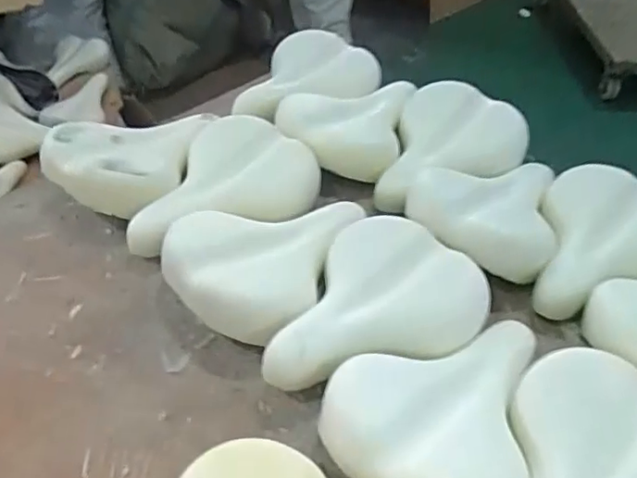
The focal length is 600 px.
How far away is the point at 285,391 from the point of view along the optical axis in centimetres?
64.0

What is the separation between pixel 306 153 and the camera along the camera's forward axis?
0.88 meters

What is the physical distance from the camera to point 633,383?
1.893ft

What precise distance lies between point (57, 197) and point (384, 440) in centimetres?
55.9

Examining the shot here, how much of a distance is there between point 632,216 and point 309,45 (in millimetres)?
658

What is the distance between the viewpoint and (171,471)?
580mm

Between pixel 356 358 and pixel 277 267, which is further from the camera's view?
pixel 277 267

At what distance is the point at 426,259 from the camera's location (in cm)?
71.2

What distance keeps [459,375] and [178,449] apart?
28.7cm

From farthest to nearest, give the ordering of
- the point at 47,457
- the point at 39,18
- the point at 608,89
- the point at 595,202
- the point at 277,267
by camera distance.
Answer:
1. the point at 608,89
2. the point at 39,18
3. the point at 595,202
4. the point at 277,267
5. the point at 47,457

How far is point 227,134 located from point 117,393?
0.42 meters

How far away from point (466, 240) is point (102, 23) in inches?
70.65

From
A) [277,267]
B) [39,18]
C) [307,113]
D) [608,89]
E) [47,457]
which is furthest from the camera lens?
[608,89]

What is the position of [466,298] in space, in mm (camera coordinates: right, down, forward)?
(166, 67, 671)

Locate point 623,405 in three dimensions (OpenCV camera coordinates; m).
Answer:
(0.288, 0.157, 0.557)

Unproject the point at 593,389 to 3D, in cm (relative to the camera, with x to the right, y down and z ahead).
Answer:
(26.5, 14.5, 57.0)

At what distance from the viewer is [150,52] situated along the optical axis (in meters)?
2.27

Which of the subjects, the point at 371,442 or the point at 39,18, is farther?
the point at 39,18

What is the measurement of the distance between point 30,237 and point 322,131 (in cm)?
44.7

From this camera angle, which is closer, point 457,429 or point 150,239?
point 457,429

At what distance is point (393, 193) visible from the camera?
0.85 m

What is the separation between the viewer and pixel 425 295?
0.67 m

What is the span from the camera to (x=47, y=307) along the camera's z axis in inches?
28.02
